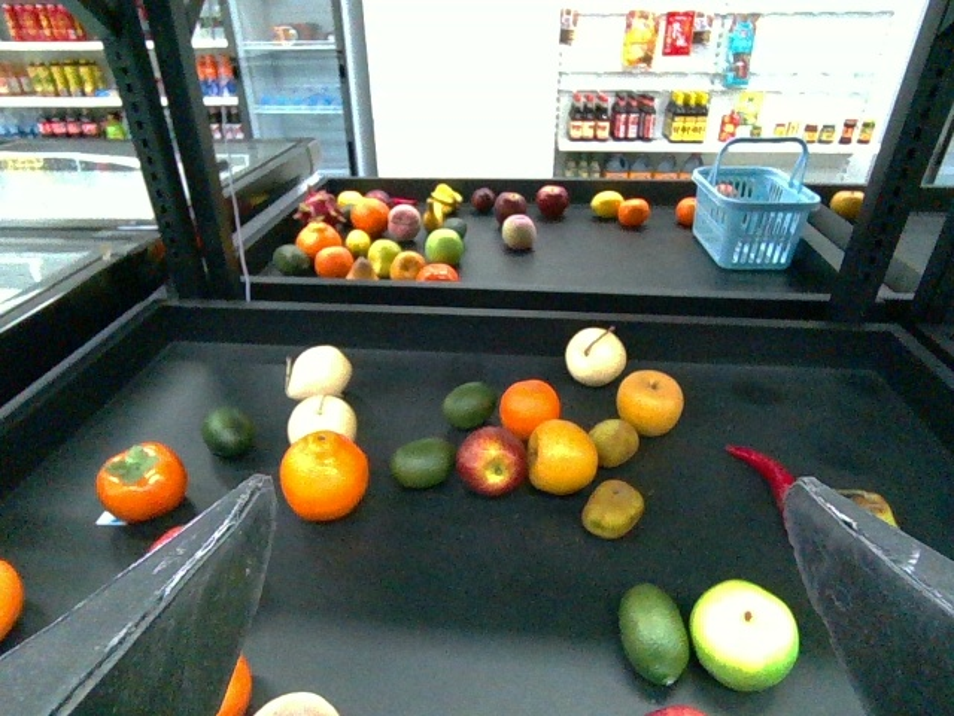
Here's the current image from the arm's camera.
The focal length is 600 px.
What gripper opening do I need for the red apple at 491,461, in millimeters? 79 mm
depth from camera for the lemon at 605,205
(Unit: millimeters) 1621 mm
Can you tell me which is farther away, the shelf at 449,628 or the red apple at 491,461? the red apple
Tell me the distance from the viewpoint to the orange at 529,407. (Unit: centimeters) 73.8 cm
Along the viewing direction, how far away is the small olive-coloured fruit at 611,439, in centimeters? 72.9 cm
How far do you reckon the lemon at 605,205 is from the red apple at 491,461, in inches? 45.5 in
